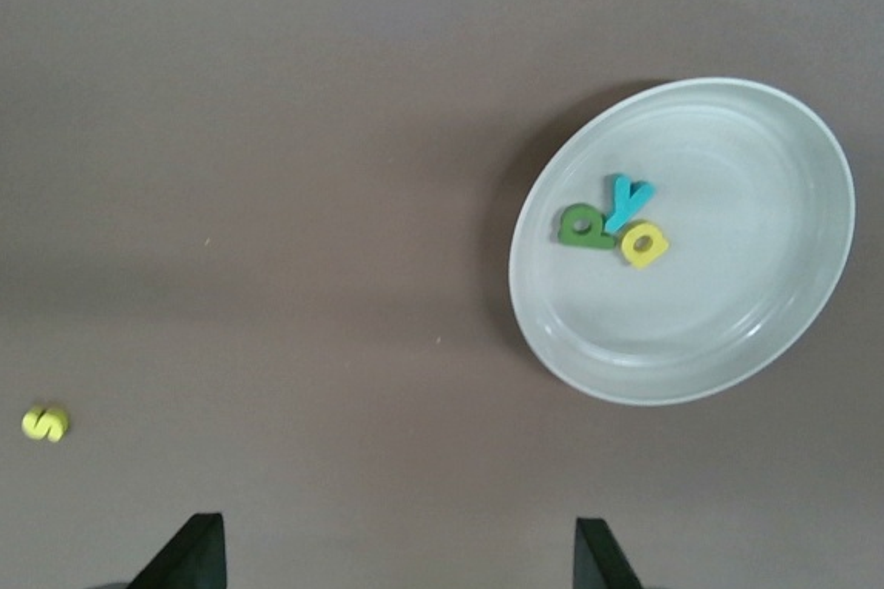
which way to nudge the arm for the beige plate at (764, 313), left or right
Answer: Right.
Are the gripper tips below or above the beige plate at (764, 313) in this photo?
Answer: Below.
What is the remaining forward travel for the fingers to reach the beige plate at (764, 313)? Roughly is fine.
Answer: 22 cm.
